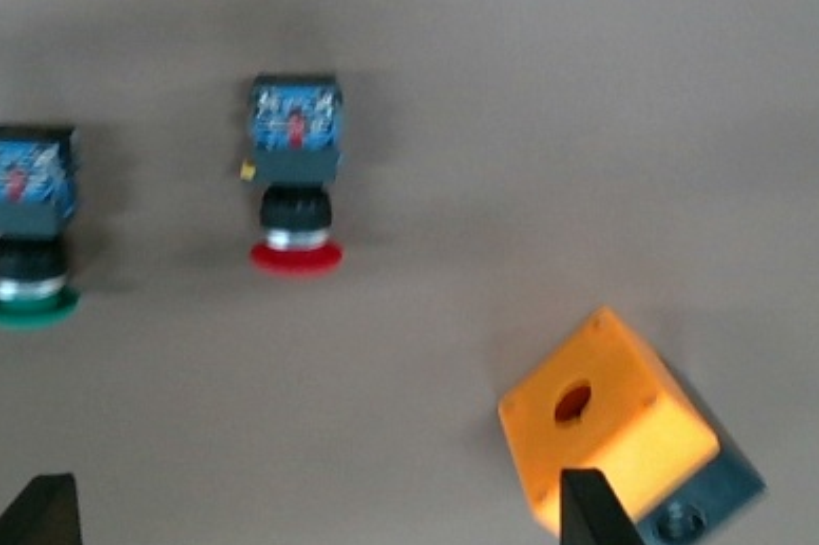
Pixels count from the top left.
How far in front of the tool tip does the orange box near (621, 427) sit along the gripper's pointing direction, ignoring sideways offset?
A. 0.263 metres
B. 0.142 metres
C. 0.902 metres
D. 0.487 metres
B
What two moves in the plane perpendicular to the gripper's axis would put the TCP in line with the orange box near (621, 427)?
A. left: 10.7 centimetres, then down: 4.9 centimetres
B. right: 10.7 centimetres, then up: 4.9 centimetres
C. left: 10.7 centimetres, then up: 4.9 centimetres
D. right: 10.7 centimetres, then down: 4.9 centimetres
D
